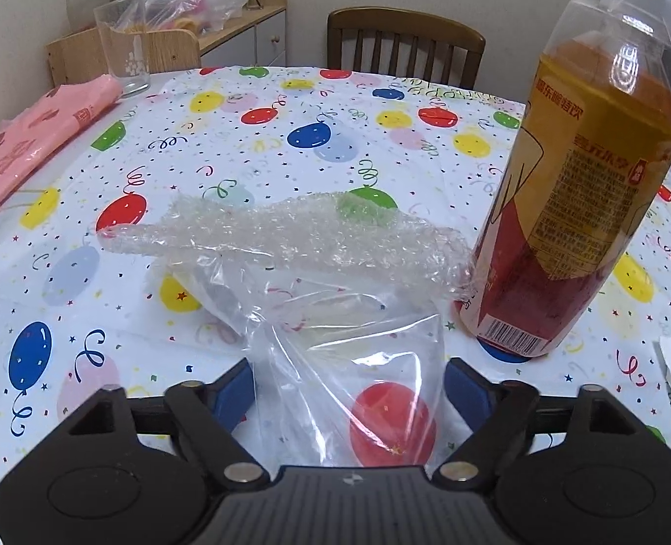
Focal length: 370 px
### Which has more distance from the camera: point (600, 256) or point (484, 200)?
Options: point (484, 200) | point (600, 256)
point (484, 200)

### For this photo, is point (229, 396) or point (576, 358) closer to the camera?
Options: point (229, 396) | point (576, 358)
point (229, 396)

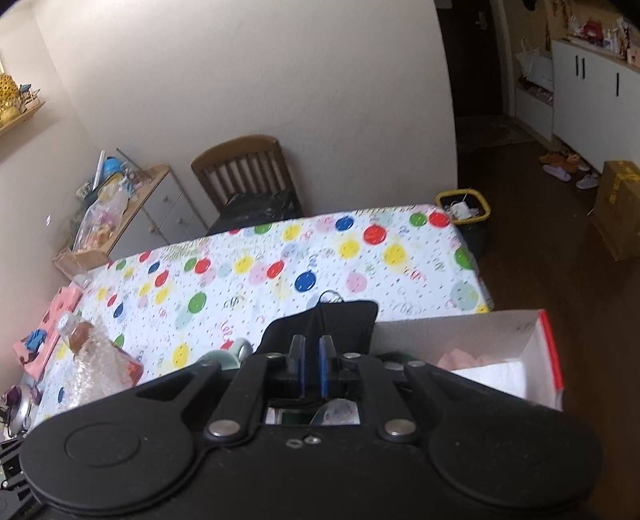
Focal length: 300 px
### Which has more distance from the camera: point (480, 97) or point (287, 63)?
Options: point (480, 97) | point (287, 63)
point (480, 97)

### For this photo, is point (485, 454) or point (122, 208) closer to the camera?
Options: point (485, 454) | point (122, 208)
point (485, 454)

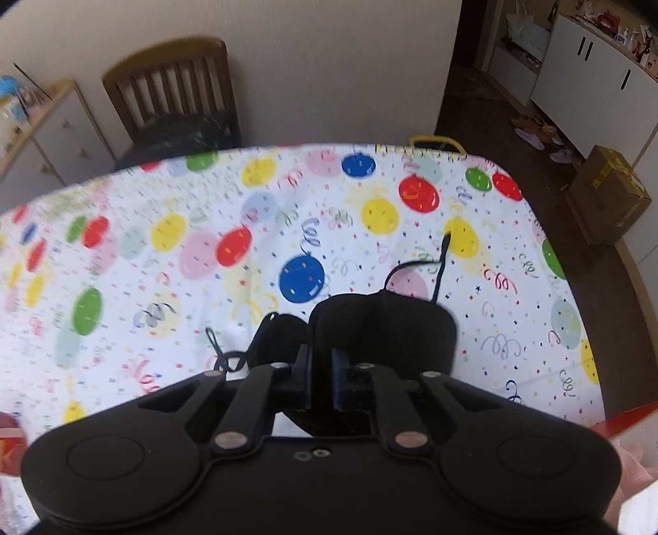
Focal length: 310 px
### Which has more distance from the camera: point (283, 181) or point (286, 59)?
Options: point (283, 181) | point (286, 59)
point (286, 59)

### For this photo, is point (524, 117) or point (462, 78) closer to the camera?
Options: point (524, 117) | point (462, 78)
point (524, 117)

